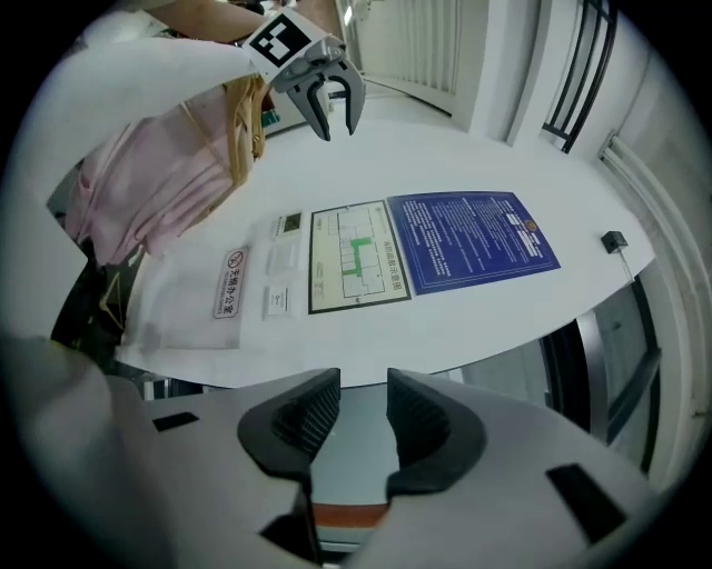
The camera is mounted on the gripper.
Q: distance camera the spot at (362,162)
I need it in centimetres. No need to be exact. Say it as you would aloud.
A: fifty-five centimetres
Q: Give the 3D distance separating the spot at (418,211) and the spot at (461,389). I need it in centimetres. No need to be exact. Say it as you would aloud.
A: forty-three centimetres
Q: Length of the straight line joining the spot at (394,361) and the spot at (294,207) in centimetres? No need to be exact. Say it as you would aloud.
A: fifty-one centimetres
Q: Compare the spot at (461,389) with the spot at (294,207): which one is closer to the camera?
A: the spot at (461,389)
